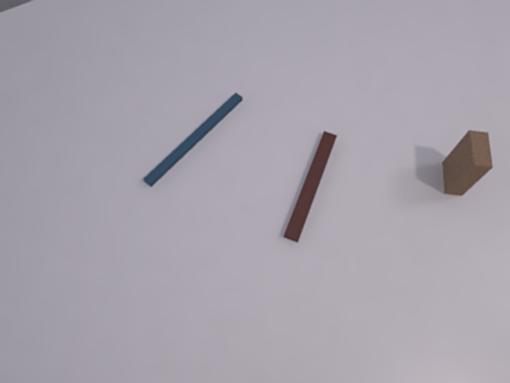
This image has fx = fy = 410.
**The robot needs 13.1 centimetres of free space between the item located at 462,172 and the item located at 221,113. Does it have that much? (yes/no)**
Yes

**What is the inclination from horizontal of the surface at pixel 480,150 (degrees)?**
0

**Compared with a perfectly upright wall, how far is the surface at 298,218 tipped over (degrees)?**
90

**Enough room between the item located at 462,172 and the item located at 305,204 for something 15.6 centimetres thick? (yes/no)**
No

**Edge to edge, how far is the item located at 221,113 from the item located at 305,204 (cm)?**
8.7

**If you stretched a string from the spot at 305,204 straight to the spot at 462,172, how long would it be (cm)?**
13.1

